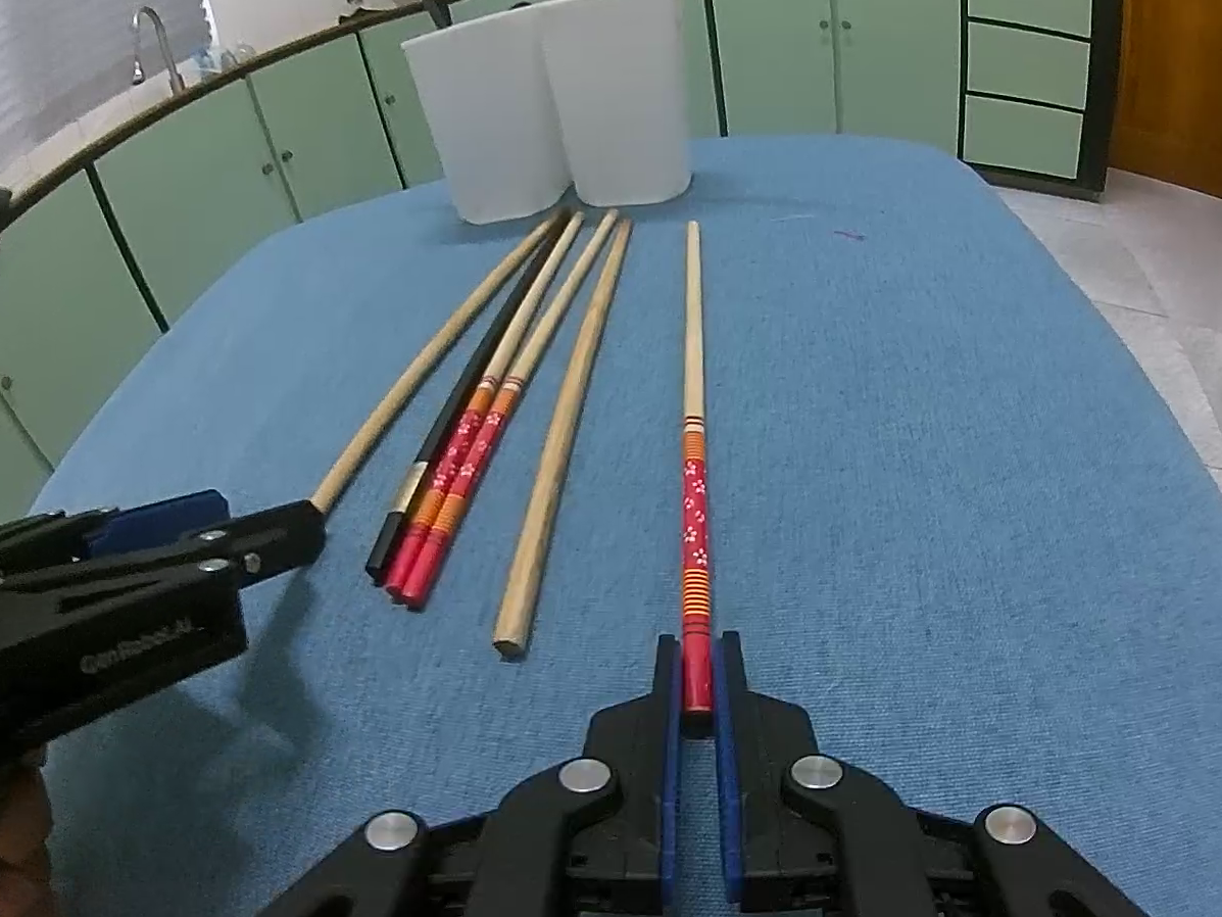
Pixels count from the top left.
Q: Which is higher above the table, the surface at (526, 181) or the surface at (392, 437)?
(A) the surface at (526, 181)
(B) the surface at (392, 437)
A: A
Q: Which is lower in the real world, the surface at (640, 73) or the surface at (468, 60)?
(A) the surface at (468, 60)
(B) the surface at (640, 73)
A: B
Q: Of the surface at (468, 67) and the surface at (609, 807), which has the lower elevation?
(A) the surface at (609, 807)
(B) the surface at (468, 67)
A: A
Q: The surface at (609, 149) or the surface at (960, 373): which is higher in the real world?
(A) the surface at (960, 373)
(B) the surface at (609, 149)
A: B
